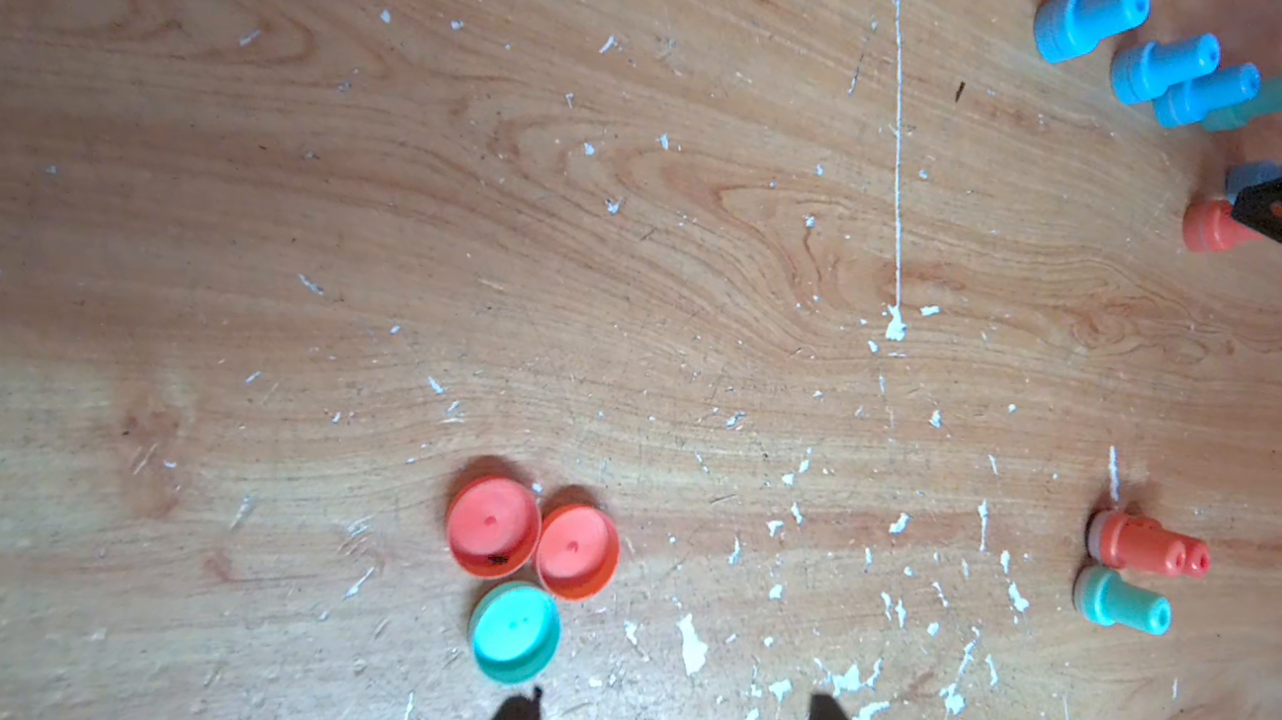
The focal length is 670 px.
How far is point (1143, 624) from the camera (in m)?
0.31
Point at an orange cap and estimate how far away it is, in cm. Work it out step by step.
Position in the image: (492, 525)
Edge pixels: (477, 480), (508, 572)
Apparent size = sqrt((508 - 477)^2 + (572 - 480)^2) = 97 px
True size: about 2.8 cm
Depth = focal length * true size / apparent size = 670 * 2.8 / 97 = 19.3 cm
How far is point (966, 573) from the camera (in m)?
0.30
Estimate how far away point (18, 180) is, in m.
0.15
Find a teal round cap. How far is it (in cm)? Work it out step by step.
Position in the image: (512, 620)
Edge pixels: (470, 633), (560, 633)
Apparent size = 560 - 470 = 90 px
True size: about 2.7 cm
Depth = focal length * true size / apparent size = 670 * 2.7 / 90 = 20.1 cm
